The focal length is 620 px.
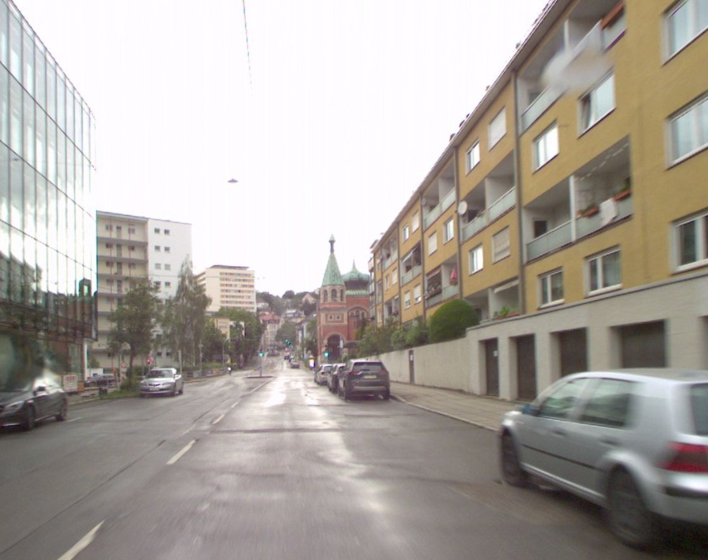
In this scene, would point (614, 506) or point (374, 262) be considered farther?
point (374, 262)

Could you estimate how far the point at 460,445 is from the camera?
11.2 metres

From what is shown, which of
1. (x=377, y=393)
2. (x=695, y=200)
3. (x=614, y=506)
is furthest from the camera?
(x=377, y=393)

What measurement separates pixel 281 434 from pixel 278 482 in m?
4.86

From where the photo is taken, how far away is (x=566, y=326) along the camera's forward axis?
17.0 m

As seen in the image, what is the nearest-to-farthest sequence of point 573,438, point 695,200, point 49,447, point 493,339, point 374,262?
1. point 573,438
2. point 49,447
3. point 695,200
4. point 493,339
5. point 374,262

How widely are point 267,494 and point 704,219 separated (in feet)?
51.0

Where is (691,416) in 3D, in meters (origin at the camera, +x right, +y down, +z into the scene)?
(2.57, 1.07, 5.04)

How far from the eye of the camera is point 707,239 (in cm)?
1934

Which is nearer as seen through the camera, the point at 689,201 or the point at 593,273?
the point at 689,201

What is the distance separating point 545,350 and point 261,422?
8370mm

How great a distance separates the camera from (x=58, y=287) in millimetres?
29061

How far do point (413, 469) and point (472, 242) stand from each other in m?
27.6

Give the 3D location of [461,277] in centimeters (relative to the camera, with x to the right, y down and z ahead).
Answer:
(602, 4, 3740)

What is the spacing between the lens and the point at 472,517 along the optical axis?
6.24 meters

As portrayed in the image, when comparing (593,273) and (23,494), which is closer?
(23,494)

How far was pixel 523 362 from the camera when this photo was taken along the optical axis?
20.5 m

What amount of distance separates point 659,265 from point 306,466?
1342cm

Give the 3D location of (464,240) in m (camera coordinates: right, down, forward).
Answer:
(6.16, -2.05, 37.58)

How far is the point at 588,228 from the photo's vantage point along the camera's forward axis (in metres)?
23.0

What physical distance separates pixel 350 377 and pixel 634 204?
11437 millimetres

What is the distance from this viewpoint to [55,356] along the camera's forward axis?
33.0 meters

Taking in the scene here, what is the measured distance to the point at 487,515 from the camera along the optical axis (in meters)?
6.28
